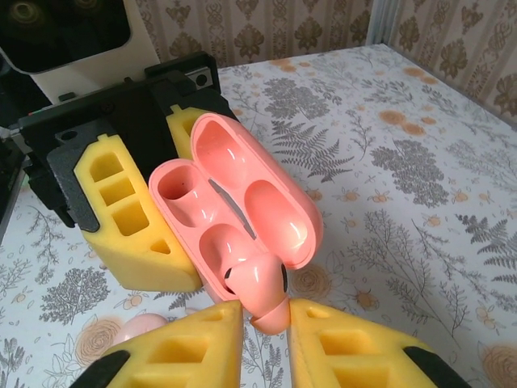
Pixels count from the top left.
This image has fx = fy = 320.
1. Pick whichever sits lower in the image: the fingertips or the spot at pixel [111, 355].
the spot at pixel [111, 355]
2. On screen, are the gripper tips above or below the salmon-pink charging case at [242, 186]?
below
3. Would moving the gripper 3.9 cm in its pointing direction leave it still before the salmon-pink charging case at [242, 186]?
nope
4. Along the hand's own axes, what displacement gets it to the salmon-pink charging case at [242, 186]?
0.7 cm to the left / 3.1 cm up / 2.4 cm forward
